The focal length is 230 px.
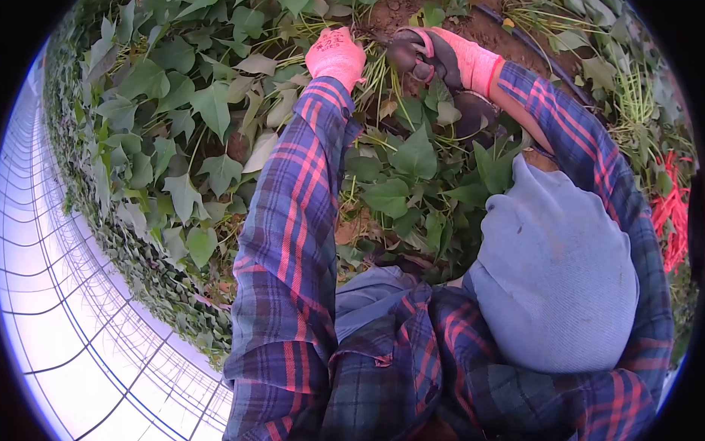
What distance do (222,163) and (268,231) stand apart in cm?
29.9

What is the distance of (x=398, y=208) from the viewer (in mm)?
296

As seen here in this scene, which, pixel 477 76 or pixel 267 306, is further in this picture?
pixel 477 76

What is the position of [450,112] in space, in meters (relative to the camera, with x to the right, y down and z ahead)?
(0.143, -0.160, 0.294)

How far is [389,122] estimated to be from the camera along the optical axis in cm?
44.7

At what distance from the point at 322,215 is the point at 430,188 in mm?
216

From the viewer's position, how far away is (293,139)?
0.229 metres

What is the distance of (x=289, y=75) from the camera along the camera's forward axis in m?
0.337

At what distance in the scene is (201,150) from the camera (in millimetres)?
509

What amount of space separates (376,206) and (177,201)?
39.3 centimetres

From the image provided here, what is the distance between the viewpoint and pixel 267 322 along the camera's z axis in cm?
15.3

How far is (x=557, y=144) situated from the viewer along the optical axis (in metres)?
0.176

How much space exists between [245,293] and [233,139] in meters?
0.593

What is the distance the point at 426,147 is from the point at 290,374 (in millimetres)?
284

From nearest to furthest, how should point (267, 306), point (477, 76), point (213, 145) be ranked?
point (267, 306), point (477, 76), point (213, 145)

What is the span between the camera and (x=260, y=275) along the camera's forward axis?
0.176 metres

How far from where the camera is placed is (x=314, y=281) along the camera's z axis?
0.196m

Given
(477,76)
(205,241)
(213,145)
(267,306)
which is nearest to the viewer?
(267,306)

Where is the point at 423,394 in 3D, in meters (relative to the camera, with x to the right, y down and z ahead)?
(0.053, 0.127, 0.131)

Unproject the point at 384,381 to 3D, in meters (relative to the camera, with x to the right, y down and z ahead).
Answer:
(0.026, 0.129, 0.155)

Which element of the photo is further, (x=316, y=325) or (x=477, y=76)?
(x=477, y=76)

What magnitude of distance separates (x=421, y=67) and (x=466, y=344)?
0.314 meters
